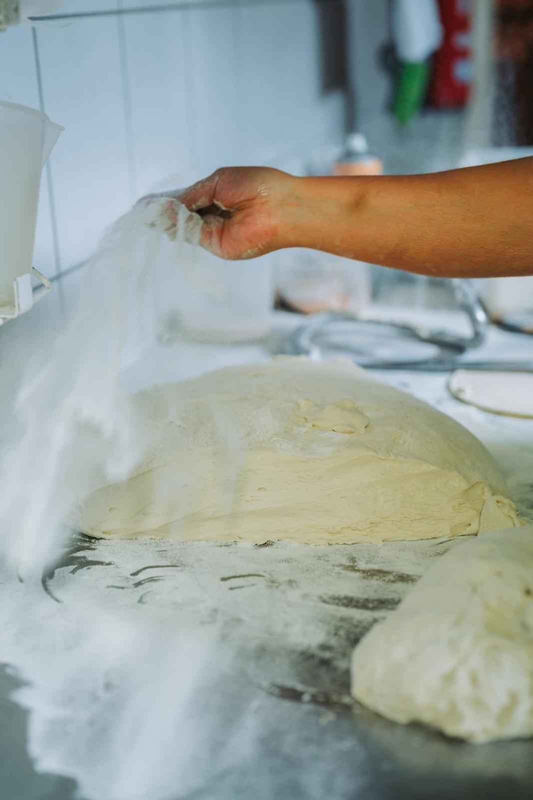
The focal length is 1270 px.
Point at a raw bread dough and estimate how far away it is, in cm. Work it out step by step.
Pixel: (299, 463)
Edge pixels: (94, 492), (497, 470)
Size in pixels = √((497 - 94)² + (492 - 470)²) = 404 px
True size ≈ 41.0 cm
Depth = focal length · true size / size in pixels = 1270 · 41.0 / 404 = 128.9 cm
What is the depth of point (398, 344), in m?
1.856
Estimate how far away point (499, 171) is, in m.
1.297
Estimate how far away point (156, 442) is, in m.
1.307
